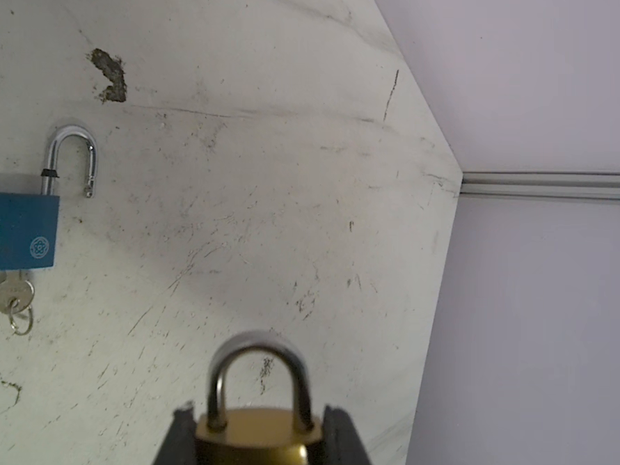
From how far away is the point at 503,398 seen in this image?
27.75 inches

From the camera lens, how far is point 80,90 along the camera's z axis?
0.246m

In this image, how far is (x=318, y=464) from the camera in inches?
3.38

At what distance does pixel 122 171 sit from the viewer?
0.899 ft

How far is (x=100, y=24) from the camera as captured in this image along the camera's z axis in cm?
25.1

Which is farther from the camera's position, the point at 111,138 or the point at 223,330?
the point at 223,330

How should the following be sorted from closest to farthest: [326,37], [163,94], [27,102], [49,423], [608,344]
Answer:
1. [27,102]
2. [49,423]
3. [163,94]
4. [326,37]
5. [608,344]

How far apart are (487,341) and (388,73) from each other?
406 millimetres

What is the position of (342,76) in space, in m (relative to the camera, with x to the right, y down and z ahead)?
(0.031, -0.150, 0.468)

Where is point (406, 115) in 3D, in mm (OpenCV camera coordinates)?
(119, -141, 600)

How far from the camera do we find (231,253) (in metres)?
0.359

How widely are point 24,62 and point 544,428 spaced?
0.704m

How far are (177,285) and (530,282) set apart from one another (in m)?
0.588

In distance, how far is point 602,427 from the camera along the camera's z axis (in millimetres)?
644

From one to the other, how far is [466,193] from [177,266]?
0.635 meters

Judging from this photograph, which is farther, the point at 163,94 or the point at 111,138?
the point at 163,94

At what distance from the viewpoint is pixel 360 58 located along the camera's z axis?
19.48 inches

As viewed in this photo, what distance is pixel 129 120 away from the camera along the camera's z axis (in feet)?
0.901

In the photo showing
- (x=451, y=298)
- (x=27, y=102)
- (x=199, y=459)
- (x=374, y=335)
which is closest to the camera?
(x=199, y=459)

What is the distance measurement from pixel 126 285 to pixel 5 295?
0.072 metres

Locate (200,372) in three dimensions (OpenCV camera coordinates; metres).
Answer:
(-0.081, 0.092, 0.345)

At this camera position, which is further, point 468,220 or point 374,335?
point 468,220

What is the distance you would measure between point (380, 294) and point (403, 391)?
15.0cm
